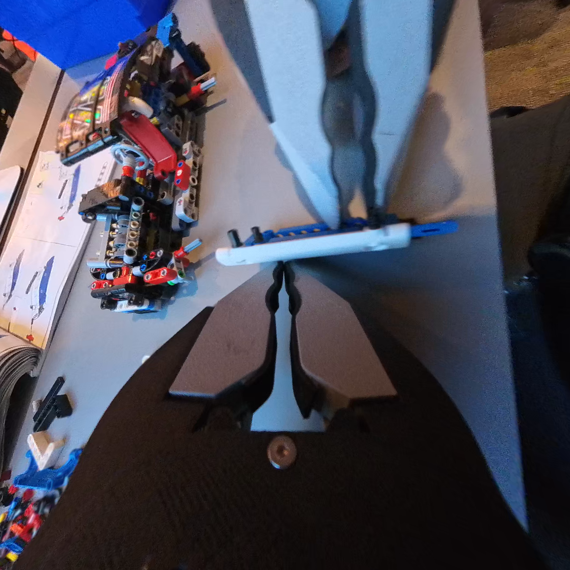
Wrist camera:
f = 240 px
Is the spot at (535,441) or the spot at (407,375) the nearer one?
The spot at (407,375)
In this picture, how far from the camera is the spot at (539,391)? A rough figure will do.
16 cm
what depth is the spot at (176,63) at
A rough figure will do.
27 cm
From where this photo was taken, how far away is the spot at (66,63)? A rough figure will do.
41 cm
